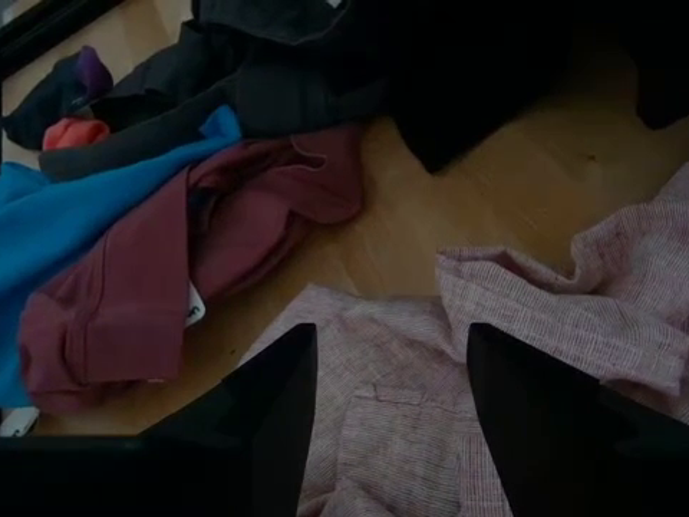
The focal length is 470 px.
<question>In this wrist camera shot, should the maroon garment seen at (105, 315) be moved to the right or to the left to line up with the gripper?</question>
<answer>right</answer>
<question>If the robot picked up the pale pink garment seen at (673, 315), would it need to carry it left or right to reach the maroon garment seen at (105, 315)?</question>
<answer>left</answer>
